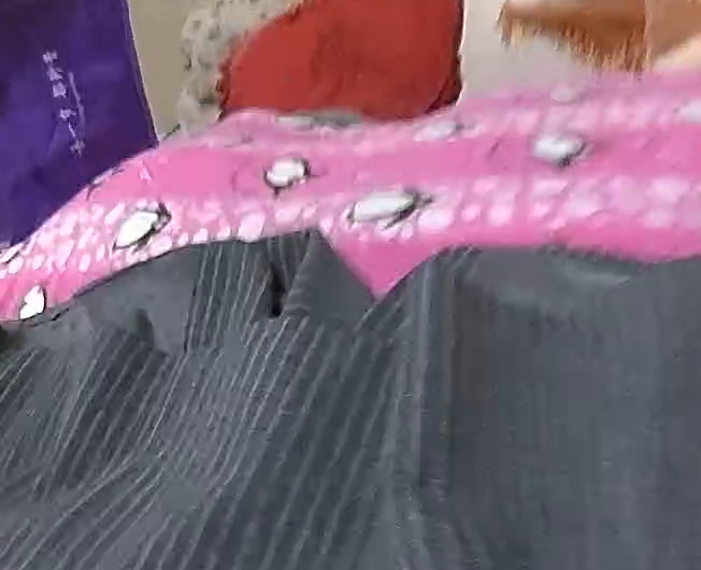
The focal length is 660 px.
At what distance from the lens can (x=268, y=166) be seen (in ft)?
1.62

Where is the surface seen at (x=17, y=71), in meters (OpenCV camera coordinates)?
(-0.427, -0.288, 0.742)

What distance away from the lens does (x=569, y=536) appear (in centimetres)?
16.3

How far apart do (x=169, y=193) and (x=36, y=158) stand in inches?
15.63

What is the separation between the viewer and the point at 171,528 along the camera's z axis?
0.22 meters

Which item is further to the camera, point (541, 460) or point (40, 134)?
point (40, 134)

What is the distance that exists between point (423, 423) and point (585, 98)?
0.35m

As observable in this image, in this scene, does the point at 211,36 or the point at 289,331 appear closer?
the point at 289,331

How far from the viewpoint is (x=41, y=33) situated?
745 mm

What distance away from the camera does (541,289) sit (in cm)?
25.6

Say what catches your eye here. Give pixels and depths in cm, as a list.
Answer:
- purple bag (42, 108): 76.7 cm
- orange cloth (655, 11): 61.6 cm
- garment (160, 452): 26.7 cm
- red pillow (354, 43): 91.8 cm

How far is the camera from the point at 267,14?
1115mm

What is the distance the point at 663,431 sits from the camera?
7.03 inches

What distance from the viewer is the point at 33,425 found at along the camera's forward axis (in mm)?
306

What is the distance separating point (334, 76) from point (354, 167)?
1.677ft

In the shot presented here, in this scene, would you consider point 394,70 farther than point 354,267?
Yes

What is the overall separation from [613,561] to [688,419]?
5.6 centimetres

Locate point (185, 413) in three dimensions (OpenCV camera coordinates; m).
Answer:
(-0.072, 0.052, 0.278)
